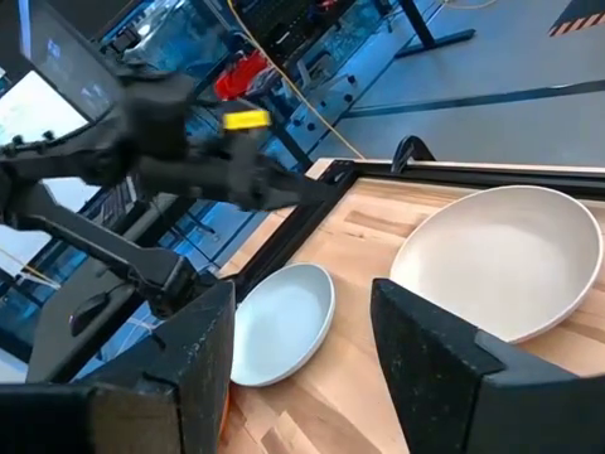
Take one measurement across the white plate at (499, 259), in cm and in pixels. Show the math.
Actual size ≈ 17.5 cm
Opposite edges: (434, 214), (584, 293)
Size in pixels = √((584 − 434)² + (293 − 214)²) = 170 px
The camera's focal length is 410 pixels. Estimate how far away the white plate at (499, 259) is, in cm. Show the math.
Distance from the camera = focal length × actual size / size in pixels = 410 × 17.5 / 170 = 42.2 cm
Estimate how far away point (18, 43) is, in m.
2.826
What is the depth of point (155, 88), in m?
0.380
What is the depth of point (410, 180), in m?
0.619
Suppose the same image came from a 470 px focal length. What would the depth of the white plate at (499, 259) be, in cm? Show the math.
Distance from the camera = focal length × actual size / size in pixels = 470 × 17.5 / 170 = 48.4 cm
